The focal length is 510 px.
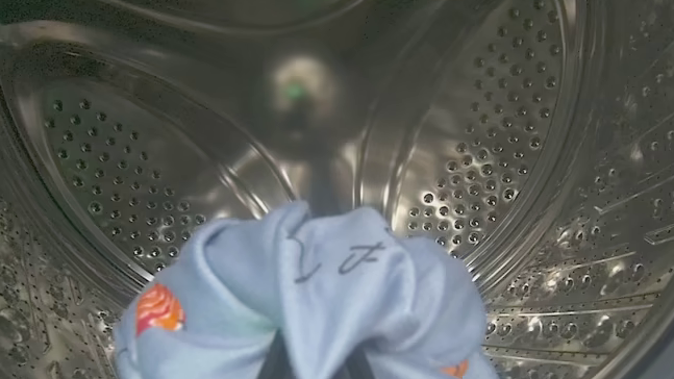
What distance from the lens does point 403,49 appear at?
1.332 feet

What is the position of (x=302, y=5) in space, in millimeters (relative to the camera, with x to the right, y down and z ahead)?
(-25, -130, 393)

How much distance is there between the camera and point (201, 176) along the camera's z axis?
409 millimetres

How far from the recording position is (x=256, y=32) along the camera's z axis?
0.397 meters

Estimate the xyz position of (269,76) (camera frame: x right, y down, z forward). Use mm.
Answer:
(-52, -84, 407)

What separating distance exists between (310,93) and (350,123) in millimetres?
39

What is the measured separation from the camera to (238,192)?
413 mm

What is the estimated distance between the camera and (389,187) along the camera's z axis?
42.9 cm

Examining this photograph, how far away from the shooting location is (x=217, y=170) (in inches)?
16.27

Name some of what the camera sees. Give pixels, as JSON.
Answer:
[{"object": "steel drum", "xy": [163, 135]}]

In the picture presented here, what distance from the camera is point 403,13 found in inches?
15.60

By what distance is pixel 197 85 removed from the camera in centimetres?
40.5
